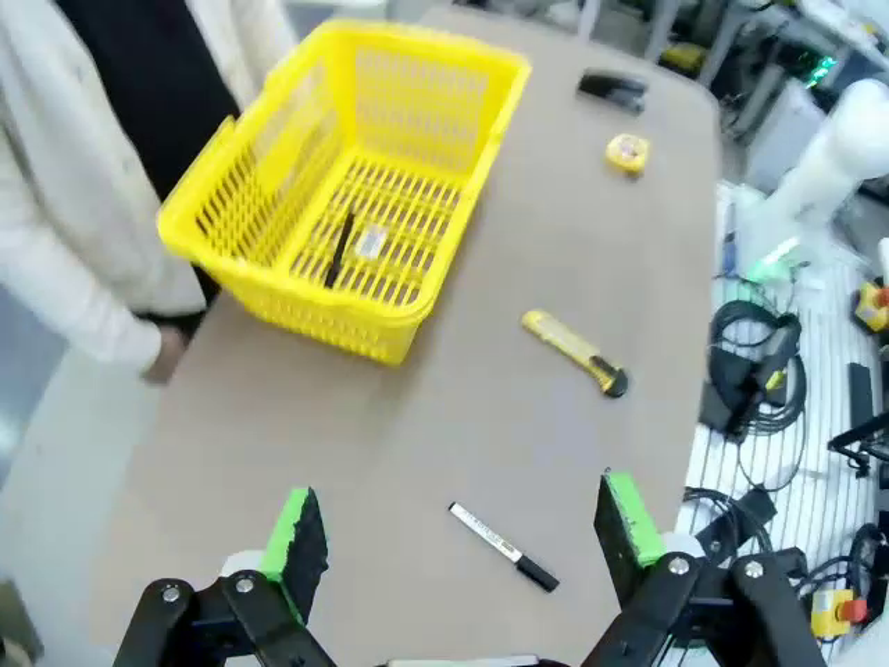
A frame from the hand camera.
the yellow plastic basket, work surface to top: 19.5 cm
